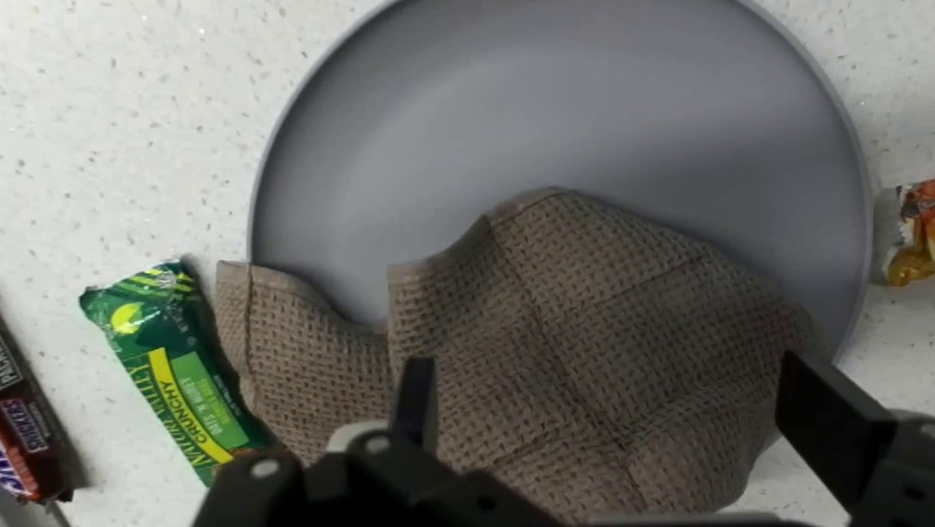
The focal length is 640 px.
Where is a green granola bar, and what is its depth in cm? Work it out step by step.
Pixel: (152, 315)
Endpoints: (142, 394), (215, 342)
Apparent size = sqrt((215 - 142)**2 + (394 - 342)**2) = 90 px
True size ~ 4.1 cm
Depth = focal length * true size / apparent size = 640 * 4.1 / 90 = 29.2 cm
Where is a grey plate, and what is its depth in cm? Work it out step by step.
Pixel: (651, 103)
Endpoints: (271, 143), (866, 181)
Apparent size = sqrt((866 - 271)**2 + (181 - 143)**2) = 596 px
True size ~ 23.8 cm
Depth = focal length * true size / apparent size = 640 * 23.8 / 596 = 25.6 cm
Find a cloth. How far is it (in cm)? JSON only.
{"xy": [605, 337], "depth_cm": 24.2}
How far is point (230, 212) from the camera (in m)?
0.283
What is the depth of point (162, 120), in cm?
26.7
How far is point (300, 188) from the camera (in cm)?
26.8
